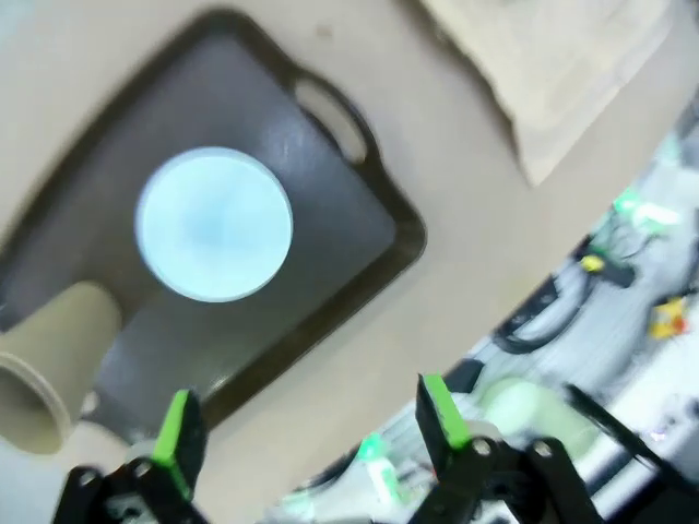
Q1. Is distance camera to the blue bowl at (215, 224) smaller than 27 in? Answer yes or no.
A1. Yes.

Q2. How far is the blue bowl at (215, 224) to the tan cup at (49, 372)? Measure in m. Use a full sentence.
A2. A straight line from the blue bowl at (215, 224) to the tan cup at (49, 372) would be 0.158 m long.

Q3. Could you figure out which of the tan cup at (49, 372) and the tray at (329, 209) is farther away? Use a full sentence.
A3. Of the tan cup at (49, 372) and the tray at (329, 209), the camera is farther from the tray.

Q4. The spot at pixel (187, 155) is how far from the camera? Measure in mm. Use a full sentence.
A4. The distance between the lens and the spot at pixel (187, 155) is 308 mm.

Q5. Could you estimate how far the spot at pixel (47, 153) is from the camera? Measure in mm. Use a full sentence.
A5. The range from the camera to the spot at pixel (47, 153) is 279 mm.

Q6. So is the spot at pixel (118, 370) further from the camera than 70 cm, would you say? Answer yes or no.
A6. No.

